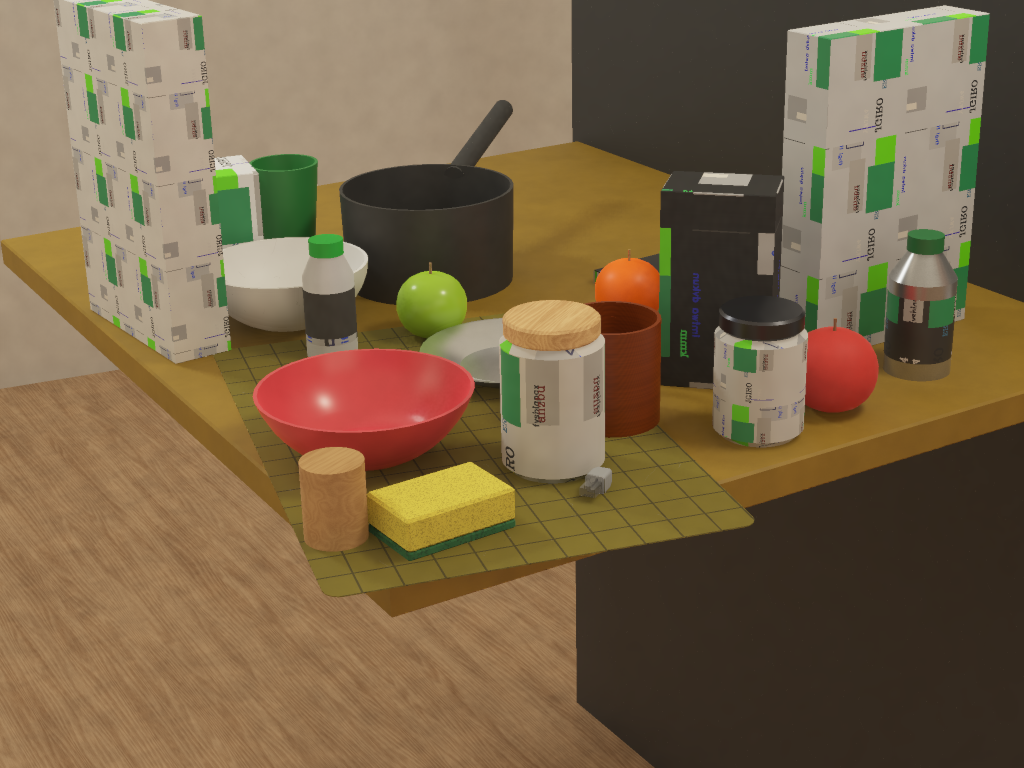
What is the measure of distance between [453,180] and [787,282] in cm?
41.8

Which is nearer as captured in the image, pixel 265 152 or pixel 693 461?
pixel 693 461

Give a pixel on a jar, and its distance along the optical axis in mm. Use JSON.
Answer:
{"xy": [760, 371], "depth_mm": 1276}

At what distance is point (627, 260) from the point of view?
5.090 feet

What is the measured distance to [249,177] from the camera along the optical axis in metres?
1.620

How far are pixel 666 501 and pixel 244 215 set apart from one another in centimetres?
60.3

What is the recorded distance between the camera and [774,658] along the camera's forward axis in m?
2.070

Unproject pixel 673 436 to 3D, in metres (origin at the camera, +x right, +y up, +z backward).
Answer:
(0.126, -0.041, -1.328)

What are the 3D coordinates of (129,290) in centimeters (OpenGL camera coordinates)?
(-34.5, 8.4, -153.9)

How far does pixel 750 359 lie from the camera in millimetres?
1274

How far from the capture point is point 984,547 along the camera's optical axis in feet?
5.620

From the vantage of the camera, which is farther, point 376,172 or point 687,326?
point 376,172

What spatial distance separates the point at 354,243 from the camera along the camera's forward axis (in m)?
1.635

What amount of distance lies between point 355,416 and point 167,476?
79.82 inches

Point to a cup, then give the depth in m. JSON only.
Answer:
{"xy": [287, 194], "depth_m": 1.673}

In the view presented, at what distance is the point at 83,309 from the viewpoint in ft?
5.364

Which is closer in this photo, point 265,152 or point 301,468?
point 301,468

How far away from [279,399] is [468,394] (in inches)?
6.08

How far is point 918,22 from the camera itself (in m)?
1.420
